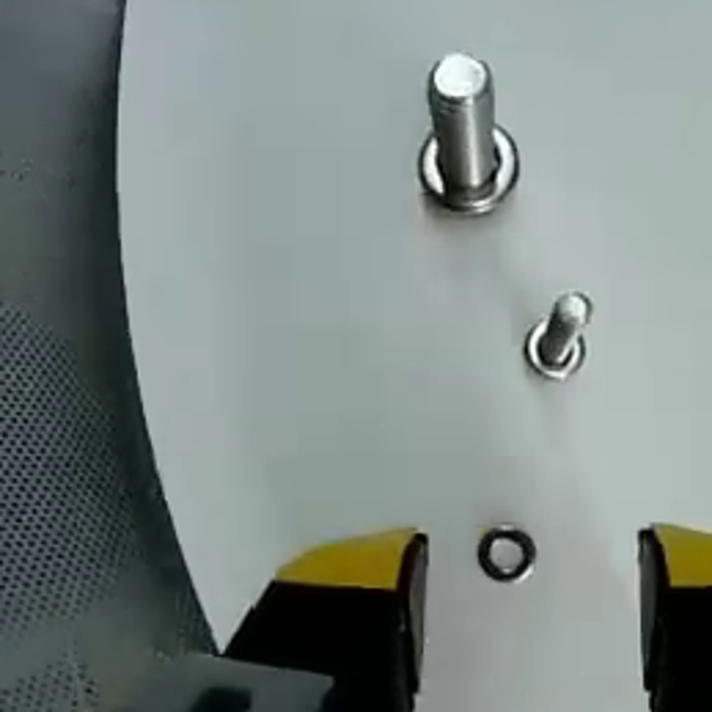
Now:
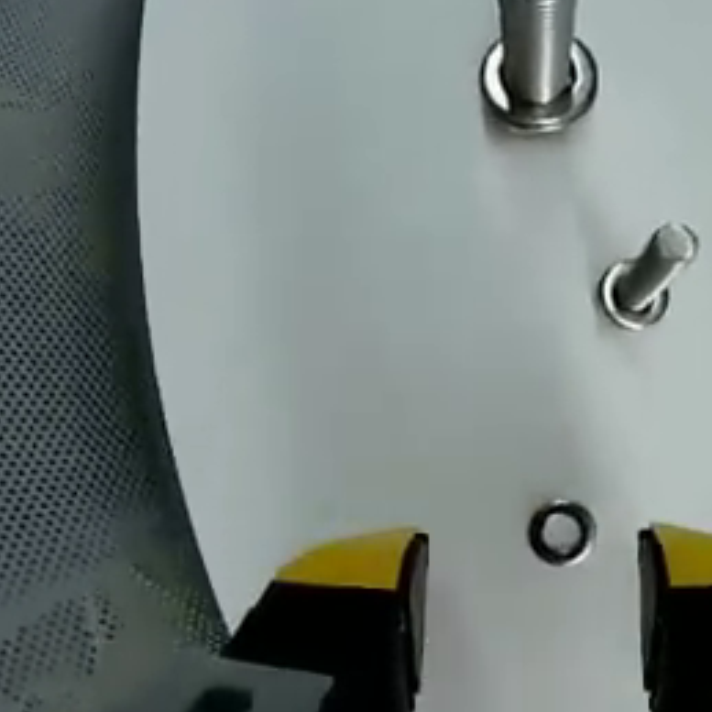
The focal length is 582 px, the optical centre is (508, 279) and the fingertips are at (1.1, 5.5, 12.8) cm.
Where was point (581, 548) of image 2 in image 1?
[523, 568]
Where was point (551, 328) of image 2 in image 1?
[483, 380]
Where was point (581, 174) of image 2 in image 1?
[508, 247]
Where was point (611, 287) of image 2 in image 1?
[536, 343]
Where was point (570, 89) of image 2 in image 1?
[496, 174]
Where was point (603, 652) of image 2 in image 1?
[578, 660]
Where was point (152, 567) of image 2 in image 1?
[140, 624]
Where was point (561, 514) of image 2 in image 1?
[505, 538]
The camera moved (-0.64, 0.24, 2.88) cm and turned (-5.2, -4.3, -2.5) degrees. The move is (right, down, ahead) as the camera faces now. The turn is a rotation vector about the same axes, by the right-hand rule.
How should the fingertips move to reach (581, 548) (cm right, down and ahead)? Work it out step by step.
In image 1: (523, 568)
Lens distortion: too large to triangulate
Estimated depth ~ 15.4 cm
Right of the camera ~ 2.1 cm
Down from the camera ~ 7.7 cm
From the fingertips = (right, down, depth) - fingertips = (2.1, 7.7, 15.4) - (1.1, 5.5, 12.8) = (1.0, 2.2, 2.6) cm
Between the fingers? no
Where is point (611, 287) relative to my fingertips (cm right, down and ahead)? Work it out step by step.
In image 1: (536, 343)
Lens distortion: small
Corrected for the turn = (536, 343) rotated by (5.2, 4.3, 2.5) degrees = (578, 292)
Shift in x = 578 - 611 = -33 px
Pixels from centre = 578 - 508 = 70 px
Depth = (focal length * move right - pixels from centre * move ahead) / shift = (582 * (-0.64) - 70 * 2.88) / (-33) = (-372.48 - 201.6) / (-33) = -574.08 / (-33) = 17.4 cm
Right of the camera = (x - centre x) * depth / focal length = (611 - 508) * 17.4 / 582 = 3.1 cm
Down from the camera = (y - centre y) * depth / focal length = (287 - 279) * 17.4 / 582 = 0.2 cm
From the fingertips = (right, down, depth) - fingertips = (3.1, 0.2, 17.4) - (1.1, 5.5, 12.8) = (2.0, -5.3, 4.6) cm
Between the fingers? no
